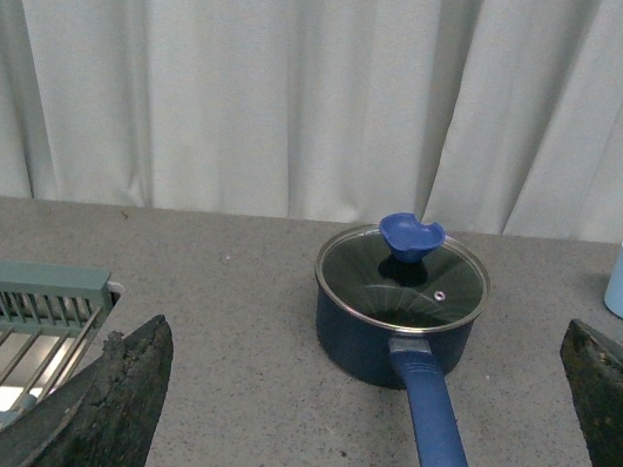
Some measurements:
Determine whether the metal dish rack seen at x=15, y=347 is positioned at a distance of less than 300 millimeters from the camera. Reply YES or NO. NO
In this photo, does the spot at x=11, y=4 lie less than 330 millimeters from the point the shot was taken from? Reply YES or NO. NO
Does the spot at x=285, y=223 fall at a range of less than 310 millimeters from the camera? Reply YES or NO. NO
How far away does the spot at x=162, y=164 sit from the point where this was shot? No need to be exact. It's roughly 688 millimeters from the lens.
How far off is the spot at x=110, y=113 from whoever took this picture? No need to be exact. 653 millimeters or so.
Which is closer to where the photo was taken from, the spot at x=14, y=135 or the spot at x=54, y=384? It's the spot at x=54, y=384.
How far does the camera sit from the spot at x=333, y=227? No need to be exact. Approximately 700 millimeters.
